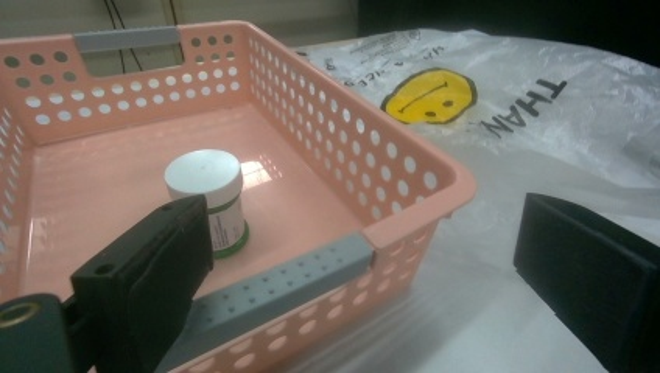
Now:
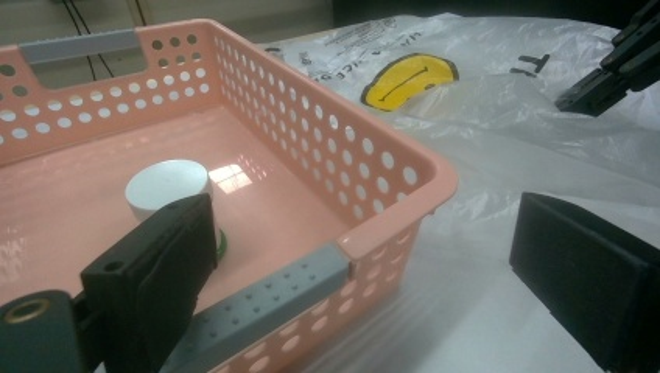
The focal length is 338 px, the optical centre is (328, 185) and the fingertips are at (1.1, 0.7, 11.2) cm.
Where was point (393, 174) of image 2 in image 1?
[413, 178]
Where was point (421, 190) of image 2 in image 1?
[439, 194]
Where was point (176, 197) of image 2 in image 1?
[209, 183]
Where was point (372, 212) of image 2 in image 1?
[390, 212]
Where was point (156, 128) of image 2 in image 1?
[187, 120]
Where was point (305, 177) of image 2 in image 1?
[327, 177]
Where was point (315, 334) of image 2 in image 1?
[330, 322]
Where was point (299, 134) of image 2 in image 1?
[325, 135]
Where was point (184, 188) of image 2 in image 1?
[219, 176]
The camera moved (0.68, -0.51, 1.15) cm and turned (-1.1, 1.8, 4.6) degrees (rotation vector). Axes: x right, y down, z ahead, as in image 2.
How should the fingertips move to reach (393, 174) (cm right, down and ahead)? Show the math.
Same point in image 1: (413, 178)
Lens distortion: small
Corrected for the turn = (413, 178) rotated by (1.1, -1.8, -4.6) degrees = (401, 165)
Disparity in y = 165 − 174 = -9 px, too small to triangulate
Depth ≈ 16.6 cm
Right of the camera = (x − centre x) × depth ÷ focal length = (393 − 328) × 16.6 ÷ 338 = 3.2 cm
Down from the camera = (y − centre y) × depth ÷ focal length = (174 − 185) × 16.6 ÷ 338 = -0.5 cm
Offset = (right, down, depth) − fingertips = (3.2, -0.5, 16.6) − (1.1, 0.7, 11.2) = (2.1, -1.2, 5.4) cm
Between the fingers? no
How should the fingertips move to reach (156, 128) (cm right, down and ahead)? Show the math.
Same point in image 1: (187, 120)
Lens distortion: small
Corrected for the turn = (187, 120) rotated by (1.1, -1.8, -4.6) degrees = (169, 124)
Disparity in x = 169 − 156 = 13 px
Pixels from centre = 169 − 328 = -159 px
Depth = (focal length × move right − pixels from centre × move ahead) ÷ disparity = (338 × 0.68 − (-159) × 1.15) ÷ 13 = (229.84 − (-182.85)) ÷ 13 = 412.69 ÷ 13 = 31.7 cm
Right of the camera ≈ -16.2 cm
Down from the camera ≈ -5.5 cm
Offset = (right, down, depth) − fingertips = (-16.2, -5.5, 31.7) − (1.1, 0.7, 11.2) = (-17.3, -6.2, 20.5) cm
Between the fingers? no
